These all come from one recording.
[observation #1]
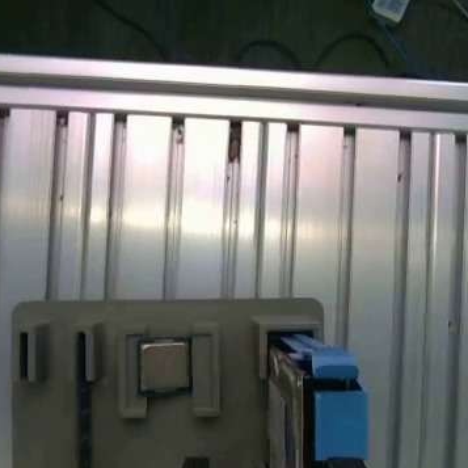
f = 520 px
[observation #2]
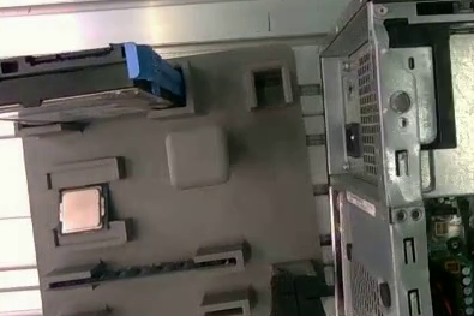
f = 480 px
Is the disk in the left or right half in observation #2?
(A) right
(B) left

B

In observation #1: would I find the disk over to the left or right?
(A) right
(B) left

A

